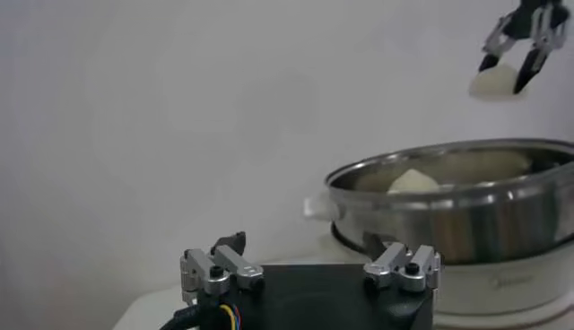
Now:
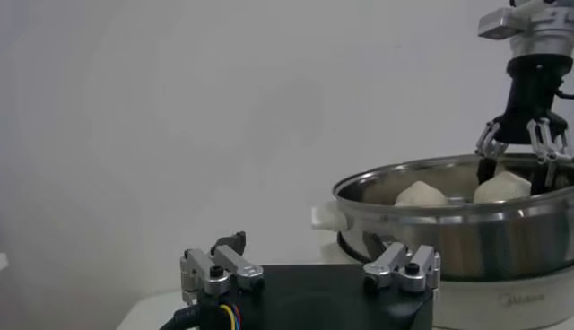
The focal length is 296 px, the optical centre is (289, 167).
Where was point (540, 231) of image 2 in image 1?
[529, 213]
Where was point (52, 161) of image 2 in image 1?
[42, 161]
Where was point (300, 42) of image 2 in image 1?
[290, 33]
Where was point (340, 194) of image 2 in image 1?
[332, 184]
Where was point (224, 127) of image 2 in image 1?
[216, 122]
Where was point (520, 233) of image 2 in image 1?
[509, 215]
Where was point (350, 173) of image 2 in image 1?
[342, 164]
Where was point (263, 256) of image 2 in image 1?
[259, 249]
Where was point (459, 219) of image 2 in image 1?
[450, 203]
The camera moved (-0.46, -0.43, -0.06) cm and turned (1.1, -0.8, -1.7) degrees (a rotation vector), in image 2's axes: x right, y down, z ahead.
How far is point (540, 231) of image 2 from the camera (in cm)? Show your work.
Same point in image 1: (529, 213)
Lens distortion: small
Without the rotation = (529, 213) rotated by (-1.1, 0.8, 1.7) degrees = (535, 227)
Parallax in x = 535 − 540 = -5 px, too small to triangulate
Estimated depth ≈ 24.7 cm
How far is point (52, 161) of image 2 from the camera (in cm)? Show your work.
Same point in image 1: (42, 161)
Lens distortion: small
Without the rotation = (42, 161) rotated by (-1.1, 0.8, 1.7) degrees = (49, 160)
Parallax in x = 49 − 52 = -3 px, too small to triangulate
Estimated depth ≈ 62.6 cm
